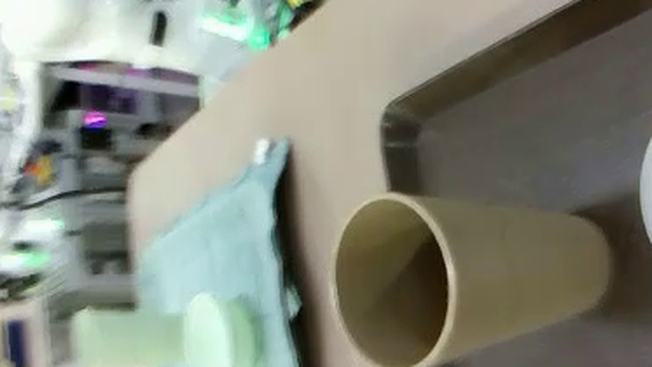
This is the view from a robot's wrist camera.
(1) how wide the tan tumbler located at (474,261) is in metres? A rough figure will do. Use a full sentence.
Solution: The tan tumbler located at (474,261) measures 0.08 m across.
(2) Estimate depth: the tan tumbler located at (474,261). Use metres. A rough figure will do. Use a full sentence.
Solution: The distance between the lens and the tan tumbler located at (474,261) is 0.29 m.
